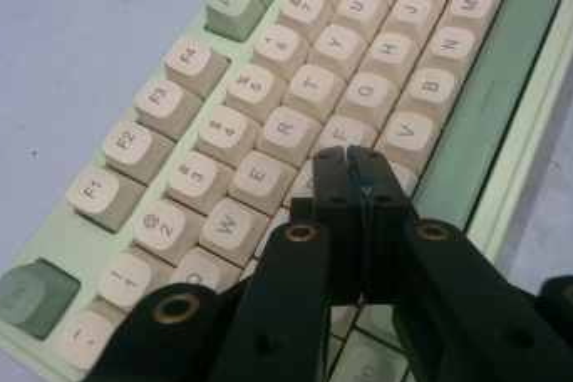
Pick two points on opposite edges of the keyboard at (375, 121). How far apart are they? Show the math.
Actual size ≈ 19.1 cm
Opposite edges: (45, 220), (566, 64)
Size in the image = sqrt((566 - 45)^2 + (220 - 64)^2) = 544 px
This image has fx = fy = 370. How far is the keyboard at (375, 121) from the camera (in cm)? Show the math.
Depth = focal length * actual size / size in the image = 370 * 19.1 / 544 = 13.0 cm
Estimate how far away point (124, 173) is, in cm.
12.4
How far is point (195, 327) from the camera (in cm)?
5.7
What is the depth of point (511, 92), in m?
0.117
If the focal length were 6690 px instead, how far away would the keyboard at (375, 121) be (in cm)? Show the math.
Depth = focal length * actual size / size in the image = 6690 * 19.1 / 544 = 234.9 cm
